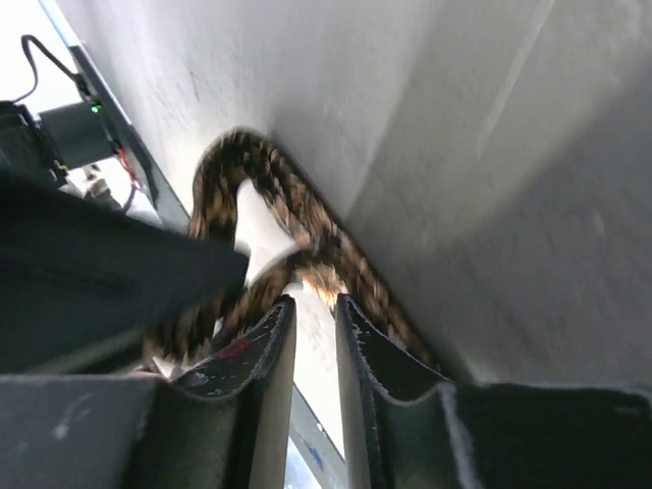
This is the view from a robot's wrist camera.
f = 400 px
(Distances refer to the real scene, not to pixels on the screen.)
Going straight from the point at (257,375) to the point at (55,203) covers 3 inches.
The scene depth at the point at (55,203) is 5 inches.
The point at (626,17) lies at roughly 2 inches from the camera.
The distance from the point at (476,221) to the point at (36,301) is 5 inches.
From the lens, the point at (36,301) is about 4 inches away.
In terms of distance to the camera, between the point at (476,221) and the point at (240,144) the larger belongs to the point at (240,144).
